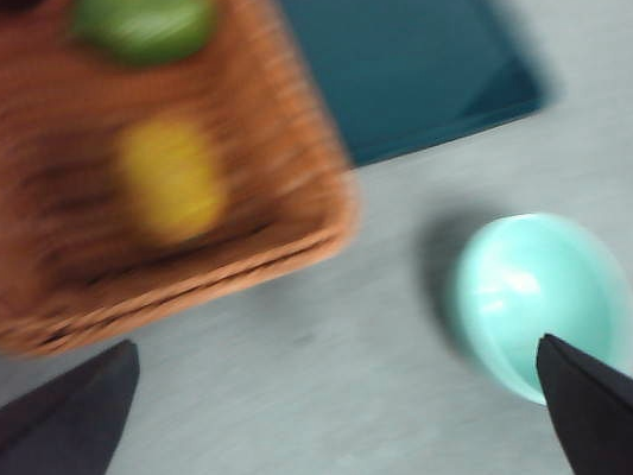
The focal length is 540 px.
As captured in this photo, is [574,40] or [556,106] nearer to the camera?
[556,106]

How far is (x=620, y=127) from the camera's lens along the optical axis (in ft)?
1.600

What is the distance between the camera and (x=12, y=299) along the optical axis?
0.248 m

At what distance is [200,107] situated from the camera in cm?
35.1

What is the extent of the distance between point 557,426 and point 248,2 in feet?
0.960

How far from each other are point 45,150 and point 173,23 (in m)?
0.102

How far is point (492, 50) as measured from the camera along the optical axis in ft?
1.510

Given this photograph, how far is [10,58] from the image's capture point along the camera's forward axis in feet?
1.051

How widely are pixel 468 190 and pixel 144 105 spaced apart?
0.786 feet

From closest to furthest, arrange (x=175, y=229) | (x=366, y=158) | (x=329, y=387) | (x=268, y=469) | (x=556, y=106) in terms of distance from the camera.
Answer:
(x=175, y=229) → (x=268, y=469) → (x=329, y=387) → (x=366, y=158) → (x=556, y=106)

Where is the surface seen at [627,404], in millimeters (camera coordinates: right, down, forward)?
(51, 28, 88)

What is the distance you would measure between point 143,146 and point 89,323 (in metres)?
0.093

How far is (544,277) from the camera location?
15.66 inches

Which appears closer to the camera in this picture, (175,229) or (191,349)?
(175,229)

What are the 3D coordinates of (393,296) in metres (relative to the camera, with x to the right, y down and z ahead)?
(0.052, 0.040, 0.364)

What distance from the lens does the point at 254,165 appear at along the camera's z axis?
345 mm

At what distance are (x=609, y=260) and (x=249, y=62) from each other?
326 mm

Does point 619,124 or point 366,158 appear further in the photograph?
point 619,124

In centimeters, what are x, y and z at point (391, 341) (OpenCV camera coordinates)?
(4.9, 6.8, 35.3)

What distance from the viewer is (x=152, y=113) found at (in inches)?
13.35

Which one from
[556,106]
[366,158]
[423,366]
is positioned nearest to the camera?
[423,366]

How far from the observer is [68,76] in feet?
1.078

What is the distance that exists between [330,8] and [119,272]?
0.847 ft
